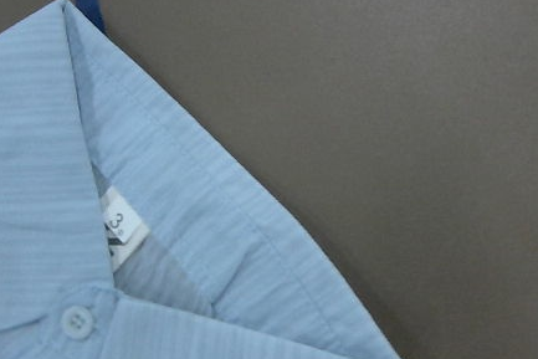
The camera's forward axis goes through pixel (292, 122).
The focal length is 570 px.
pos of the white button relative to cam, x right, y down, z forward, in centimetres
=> (-8.1, 7.4, 21.5)
